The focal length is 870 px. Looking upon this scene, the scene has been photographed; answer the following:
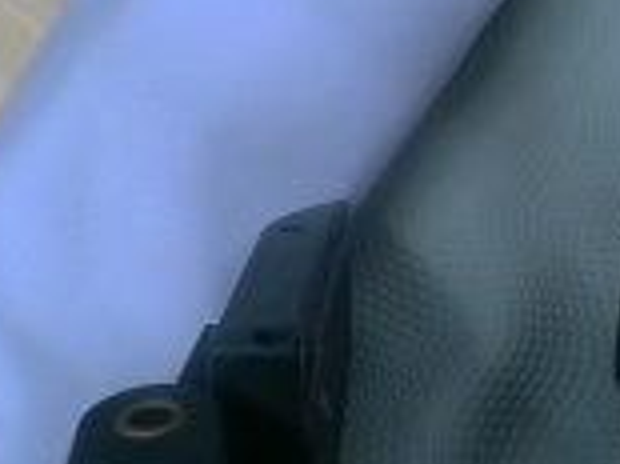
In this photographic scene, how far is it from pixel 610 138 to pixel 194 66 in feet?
0.185

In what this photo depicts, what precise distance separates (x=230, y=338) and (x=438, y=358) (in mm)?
32

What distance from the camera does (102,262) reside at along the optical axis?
0.090 metres

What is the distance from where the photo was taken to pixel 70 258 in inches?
3.58

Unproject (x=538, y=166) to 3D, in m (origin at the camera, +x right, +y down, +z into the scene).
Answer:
(0.030, -0.009, 0.110)

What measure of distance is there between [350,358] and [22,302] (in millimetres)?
34

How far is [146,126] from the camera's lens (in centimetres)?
9.3

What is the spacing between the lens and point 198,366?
0.078 meters

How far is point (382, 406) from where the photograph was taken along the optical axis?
9.4cm

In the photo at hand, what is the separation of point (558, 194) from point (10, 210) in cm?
6.4

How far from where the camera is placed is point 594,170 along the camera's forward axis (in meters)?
0.111

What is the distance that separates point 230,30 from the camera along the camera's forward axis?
94 mm

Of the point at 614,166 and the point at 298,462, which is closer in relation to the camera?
the point at 298,462

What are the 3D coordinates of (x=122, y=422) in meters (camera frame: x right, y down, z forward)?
(-0.014, 0.015, 0.069)

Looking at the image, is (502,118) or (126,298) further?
(502,118)

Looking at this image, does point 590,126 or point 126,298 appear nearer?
point 126,298

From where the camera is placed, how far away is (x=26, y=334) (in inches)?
3.55

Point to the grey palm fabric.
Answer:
(518, 162)
